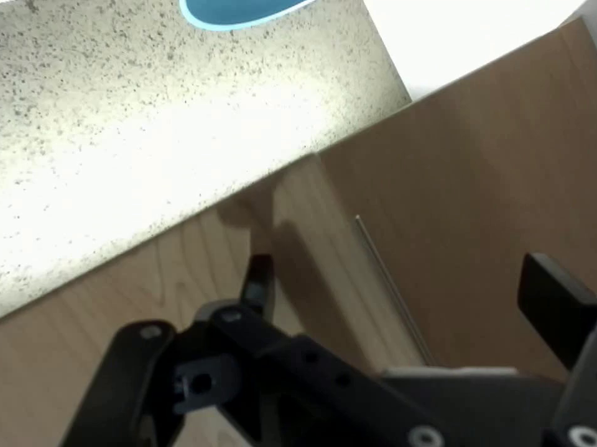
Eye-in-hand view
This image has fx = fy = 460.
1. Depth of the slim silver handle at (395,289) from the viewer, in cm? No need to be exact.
Approx. 31 cm
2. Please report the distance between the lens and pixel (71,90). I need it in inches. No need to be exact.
Approx. 22 in
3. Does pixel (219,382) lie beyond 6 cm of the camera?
Yes
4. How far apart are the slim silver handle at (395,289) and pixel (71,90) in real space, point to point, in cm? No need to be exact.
Approx. 46 cm
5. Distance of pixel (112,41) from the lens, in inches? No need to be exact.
Approx. 23 in
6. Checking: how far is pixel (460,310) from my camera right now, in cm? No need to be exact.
Approx. 35 cm
